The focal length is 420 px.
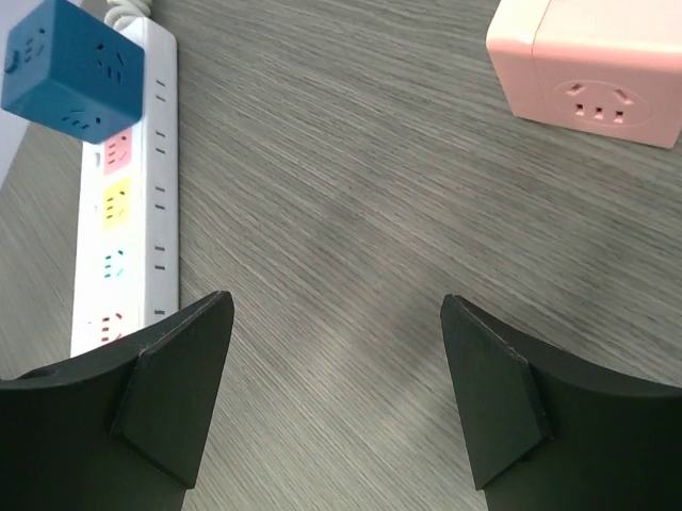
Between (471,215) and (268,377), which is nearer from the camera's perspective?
(471,215)

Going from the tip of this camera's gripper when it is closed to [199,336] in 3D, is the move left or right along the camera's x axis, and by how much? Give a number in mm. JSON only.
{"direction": "left", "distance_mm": 38}

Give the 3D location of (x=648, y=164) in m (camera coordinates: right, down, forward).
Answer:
(0.112, -0.033, 0.152)

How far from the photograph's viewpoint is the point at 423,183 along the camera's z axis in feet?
0.65

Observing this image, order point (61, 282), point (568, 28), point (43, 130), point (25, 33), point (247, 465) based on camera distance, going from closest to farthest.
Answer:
point (568, 28) < point (247, 465) < point (25, 33) < point (61, 282) < point (43, 130)

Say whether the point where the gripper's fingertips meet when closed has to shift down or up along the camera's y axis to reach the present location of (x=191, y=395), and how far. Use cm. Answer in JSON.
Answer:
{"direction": "down", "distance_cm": 2.0}

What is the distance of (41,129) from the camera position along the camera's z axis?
0.44 metres

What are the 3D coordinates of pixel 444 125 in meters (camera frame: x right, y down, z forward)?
(0.048, -0.061, 0.196)

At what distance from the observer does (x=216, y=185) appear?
0.28 meters

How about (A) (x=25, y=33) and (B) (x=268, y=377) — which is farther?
(A) (x=25, y=33)

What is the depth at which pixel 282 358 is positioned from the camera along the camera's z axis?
225 millimetres

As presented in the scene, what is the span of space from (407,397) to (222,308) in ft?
0.31

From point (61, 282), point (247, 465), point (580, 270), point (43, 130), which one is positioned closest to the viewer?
point (580, 270)

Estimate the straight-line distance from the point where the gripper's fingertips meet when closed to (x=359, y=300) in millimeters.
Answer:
58

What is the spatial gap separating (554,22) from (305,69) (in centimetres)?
16.1

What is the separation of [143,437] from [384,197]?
0.15 m

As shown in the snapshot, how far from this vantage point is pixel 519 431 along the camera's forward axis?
0.08 metres

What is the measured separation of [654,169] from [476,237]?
2.66 inches

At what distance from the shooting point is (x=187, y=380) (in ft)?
0.35

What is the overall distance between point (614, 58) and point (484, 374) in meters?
0.09

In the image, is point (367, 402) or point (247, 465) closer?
point (367, 402)

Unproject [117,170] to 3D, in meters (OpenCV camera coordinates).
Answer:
(-0.155, -0.058, 0.285)

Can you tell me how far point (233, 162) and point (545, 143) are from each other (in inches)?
7.23

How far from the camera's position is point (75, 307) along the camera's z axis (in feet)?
0.94

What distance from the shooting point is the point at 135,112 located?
27.6 cm

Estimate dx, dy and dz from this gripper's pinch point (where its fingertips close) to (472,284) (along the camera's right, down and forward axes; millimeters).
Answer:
(58, -5, 29)

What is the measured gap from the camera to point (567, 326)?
0.16 metres
